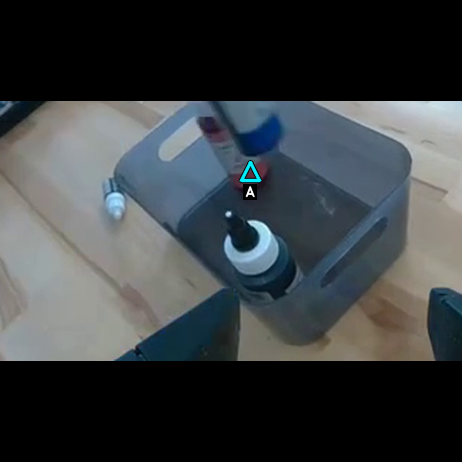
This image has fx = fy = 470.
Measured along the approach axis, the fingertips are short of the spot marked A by 291 millimeters.
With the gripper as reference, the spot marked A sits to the left.
